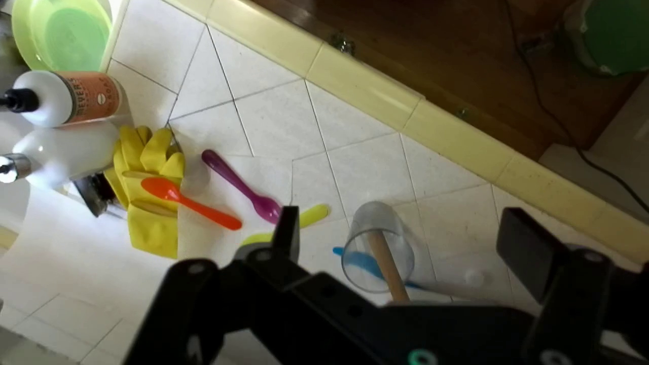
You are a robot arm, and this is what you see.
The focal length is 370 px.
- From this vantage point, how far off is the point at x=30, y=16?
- Somewhere near 25 inches.
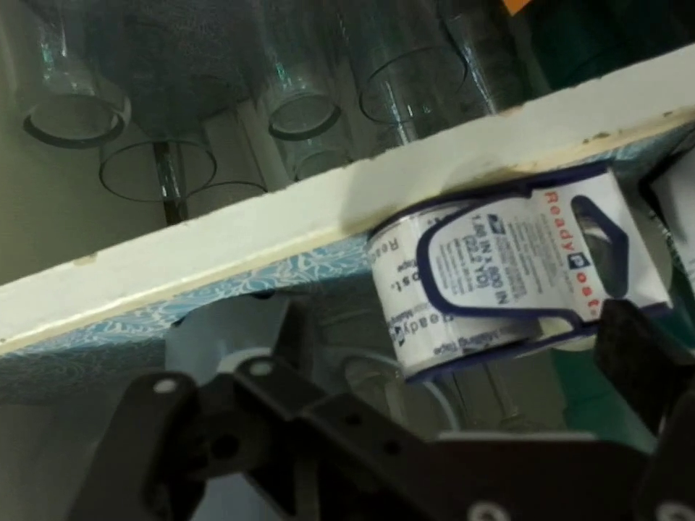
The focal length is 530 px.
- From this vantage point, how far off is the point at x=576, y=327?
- Somewhere near 6 inches.
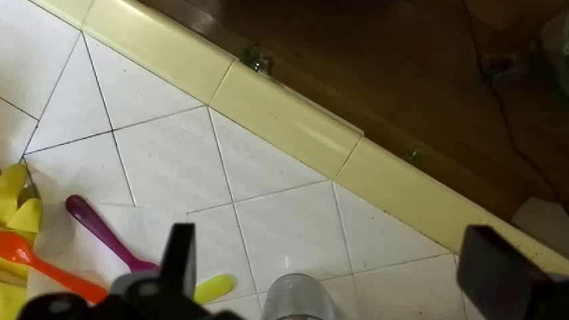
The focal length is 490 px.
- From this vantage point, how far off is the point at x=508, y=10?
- Somewhere near 56 inches.
